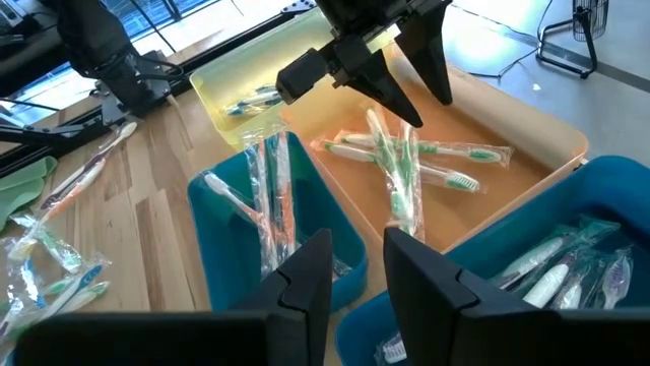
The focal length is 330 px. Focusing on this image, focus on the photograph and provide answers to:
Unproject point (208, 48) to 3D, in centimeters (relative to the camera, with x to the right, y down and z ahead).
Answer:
(-25.5, -27.9, 68.1)

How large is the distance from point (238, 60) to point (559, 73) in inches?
65.30

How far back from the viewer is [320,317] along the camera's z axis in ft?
0.243

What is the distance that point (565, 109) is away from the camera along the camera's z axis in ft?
4.697

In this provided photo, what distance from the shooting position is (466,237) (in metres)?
0.233

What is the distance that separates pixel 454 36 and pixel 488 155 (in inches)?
76.58

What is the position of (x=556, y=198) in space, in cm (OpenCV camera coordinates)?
(17.5, 1.3, 25.4)

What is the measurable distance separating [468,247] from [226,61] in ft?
1.459

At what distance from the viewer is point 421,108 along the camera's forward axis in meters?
0.416

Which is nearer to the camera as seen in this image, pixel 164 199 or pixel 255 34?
pixel 164 199

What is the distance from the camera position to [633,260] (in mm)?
252

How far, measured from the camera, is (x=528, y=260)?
26.5 centimetres

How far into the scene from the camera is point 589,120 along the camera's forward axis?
53.68 inches

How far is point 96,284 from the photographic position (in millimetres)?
374

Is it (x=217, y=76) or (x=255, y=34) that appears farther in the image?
(x=255, y=34)

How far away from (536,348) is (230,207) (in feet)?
1.154

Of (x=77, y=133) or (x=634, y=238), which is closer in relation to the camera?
(x=634, y=238)

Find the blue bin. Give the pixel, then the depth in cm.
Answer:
[609,188], 25.6 cm
